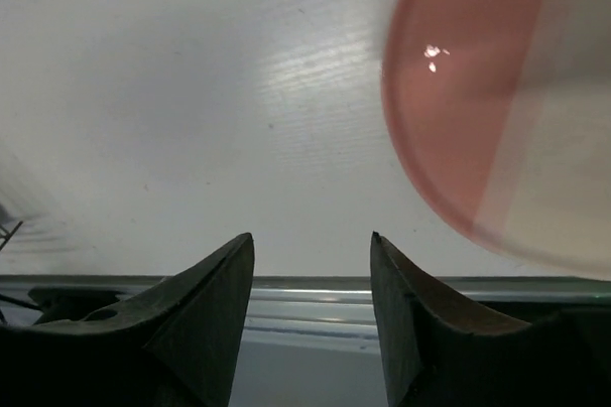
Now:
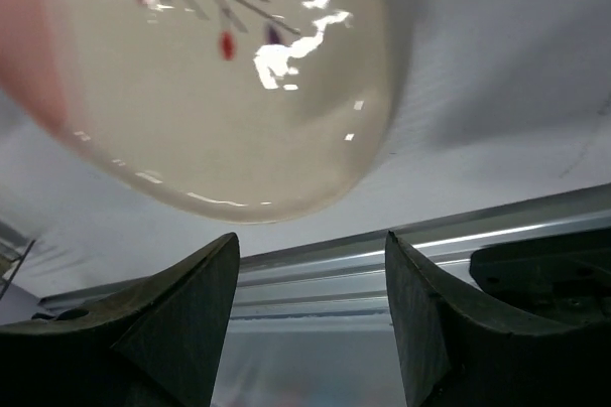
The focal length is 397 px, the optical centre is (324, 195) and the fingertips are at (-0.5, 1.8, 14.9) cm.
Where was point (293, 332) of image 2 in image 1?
[277, 345]
